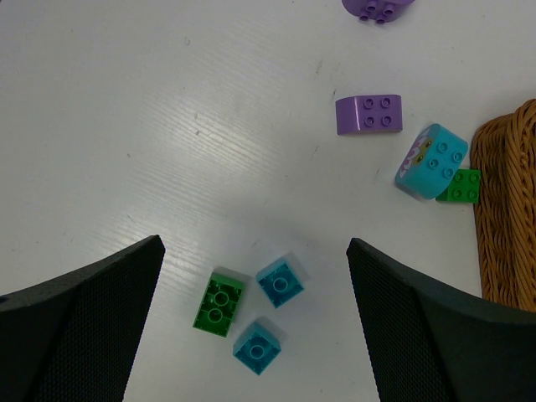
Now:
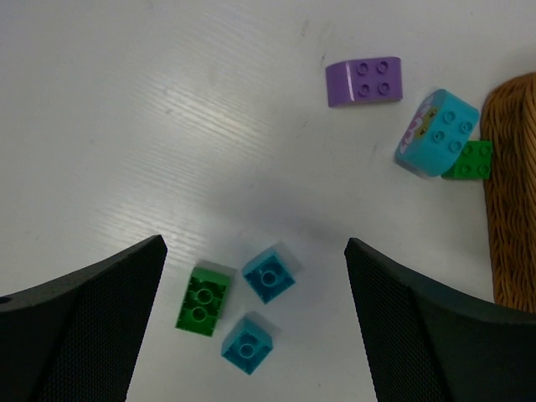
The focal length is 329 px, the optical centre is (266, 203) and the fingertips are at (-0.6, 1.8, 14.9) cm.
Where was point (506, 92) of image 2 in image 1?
[491, 128]
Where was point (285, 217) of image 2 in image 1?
[296, 230]
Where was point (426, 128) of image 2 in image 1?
[422, 156]
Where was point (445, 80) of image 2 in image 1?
[439, 117]
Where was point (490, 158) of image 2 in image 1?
[478, 185]
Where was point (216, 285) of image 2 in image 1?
[232, 288]
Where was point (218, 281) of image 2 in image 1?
[234, 285]
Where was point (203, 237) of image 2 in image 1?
[220, 245]
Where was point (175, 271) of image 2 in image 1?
[194, 275]
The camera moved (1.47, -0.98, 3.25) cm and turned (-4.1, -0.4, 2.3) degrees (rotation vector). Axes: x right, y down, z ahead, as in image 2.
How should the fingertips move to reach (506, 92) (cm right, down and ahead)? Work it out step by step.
In image 1: (491, 128)
Lens distortion: small, but the shift is too small to rely on once the turn is undone
Estimated depth ~ 25.8 cm
Right of the camera ~ 19.1 cm
Down from the camera ~ -8.8 cm
From the fingertips = (right, down, depth) - fingertips = (19.1, -8.8, 25.8) - (-0.6, 1.8, 14.9) = (19.7, -10.6, 10.9) cm
If I closed now, would that point be between the fingertips? no
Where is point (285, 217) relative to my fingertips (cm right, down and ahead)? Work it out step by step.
In image 1: (296, 230)
Lens distortion: small
Corrected for the turn = (296, 230) rotated by (4.1, 0.4, -2.3) degrees = (299, 205)
Shift in x = 299 - 285 = 14 px
Pixels from centre = 299 - 266 = 33 px
Depth = (focal length * move right - pixels from centre * move ahead) / shift = (329 * 1.47 - 33 * 3.25) / 14 = (483.63 - 107.25) / 14 = 376.38 / 14 = 26.9 cm
Right of the camera = (x - centre x) * depth / focal length = (285 - 266) * 26.9 / 329 = 1.6 cm
Down from the camera = (y - centre y) * depth / focal length = (217 - 203) * 26.9 / 329 = 1.1 cm
From the fingertips = (right, down, depth) - fingertips = (1.6, 1.1, 26.9) - (-0.6, 1.8, 14.9) = (2.2, -0.7, 12.0) cm
If I closed now, would that point be between the fingertips? no
